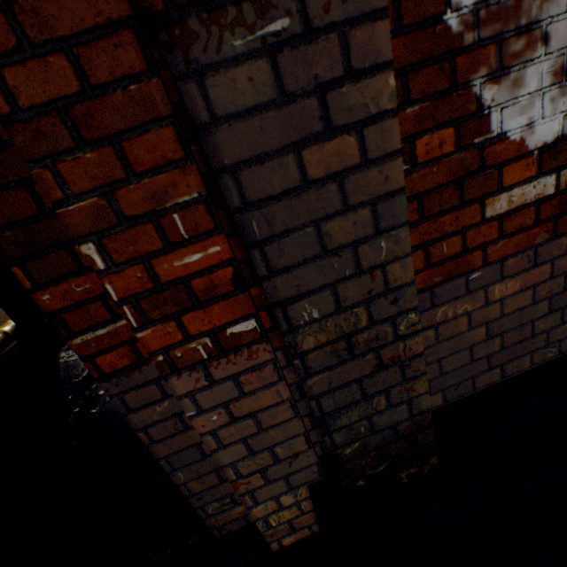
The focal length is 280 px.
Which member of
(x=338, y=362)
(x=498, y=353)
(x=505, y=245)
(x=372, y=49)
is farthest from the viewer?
(x=498, y=353)

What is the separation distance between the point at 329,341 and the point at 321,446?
2.32 feet

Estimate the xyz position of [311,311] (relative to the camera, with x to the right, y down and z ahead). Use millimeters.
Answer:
(81, 81, 823)

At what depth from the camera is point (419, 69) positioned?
2.73 ft

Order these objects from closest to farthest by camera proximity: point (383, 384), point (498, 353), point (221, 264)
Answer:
point (221, 264) → point (383, 384) → point (498, 353)

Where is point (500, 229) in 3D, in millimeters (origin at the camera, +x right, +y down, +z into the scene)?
(830, -205, 1082)

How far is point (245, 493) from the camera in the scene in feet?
3.81

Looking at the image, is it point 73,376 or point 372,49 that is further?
point 73,376

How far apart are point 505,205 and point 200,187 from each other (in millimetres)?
1083

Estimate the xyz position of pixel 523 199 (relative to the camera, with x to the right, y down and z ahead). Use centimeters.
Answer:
(89, -31, 105)

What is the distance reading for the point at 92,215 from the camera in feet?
2.33

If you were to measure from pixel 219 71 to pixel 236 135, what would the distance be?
4.6 inches

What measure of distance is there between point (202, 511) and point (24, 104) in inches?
66.4

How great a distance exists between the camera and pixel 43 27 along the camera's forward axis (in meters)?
0.58

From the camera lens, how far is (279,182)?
2.21ft

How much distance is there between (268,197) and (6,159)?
73cm

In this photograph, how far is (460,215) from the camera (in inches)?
40.4

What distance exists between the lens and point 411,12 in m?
0.78

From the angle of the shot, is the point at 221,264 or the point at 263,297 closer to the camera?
the point at 221,264

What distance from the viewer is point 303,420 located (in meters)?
1.22

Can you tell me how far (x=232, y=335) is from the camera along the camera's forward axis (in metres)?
0.90

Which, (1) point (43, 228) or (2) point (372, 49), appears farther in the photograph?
(1) point (43, 228)

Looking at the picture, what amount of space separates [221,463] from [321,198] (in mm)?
1026
